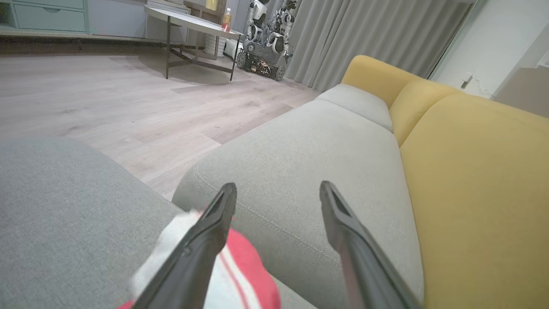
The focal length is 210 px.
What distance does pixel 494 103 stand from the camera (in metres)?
0.684

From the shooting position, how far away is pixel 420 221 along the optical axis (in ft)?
1.944

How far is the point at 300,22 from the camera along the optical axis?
305.5cm

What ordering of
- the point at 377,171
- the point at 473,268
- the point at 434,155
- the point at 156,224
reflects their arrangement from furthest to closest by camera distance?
the point at 434,155, the point at 377,171, the point at 473,268, the point at 156,224

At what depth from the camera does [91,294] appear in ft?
0.632

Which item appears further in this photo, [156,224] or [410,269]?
[410,269]

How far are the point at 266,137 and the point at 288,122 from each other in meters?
0.181

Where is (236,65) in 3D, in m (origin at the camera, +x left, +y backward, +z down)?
(0.530, -2.909, -1.471)

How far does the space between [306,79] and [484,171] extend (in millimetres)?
3227

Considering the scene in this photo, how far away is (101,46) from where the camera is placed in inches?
76.15

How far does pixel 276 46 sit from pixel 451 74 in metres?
2.054

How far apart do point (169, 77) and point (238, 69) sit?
4.053 ft

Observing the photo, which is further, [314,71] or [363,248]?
[314,71]

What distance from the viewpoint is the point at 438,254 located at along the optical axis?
1.487ft

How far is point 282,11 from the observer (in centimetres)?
275.5

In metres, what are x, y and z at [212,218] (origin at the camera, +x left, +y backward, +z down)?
(0.025, -0.084, 0.018)

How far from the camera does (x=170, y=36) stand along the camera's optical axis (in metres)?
2.241

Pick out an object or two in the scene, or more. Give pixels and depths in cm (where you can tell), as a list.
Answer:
- yellow backrest (480, 171): 47.1 cm
- garment (240, 274)
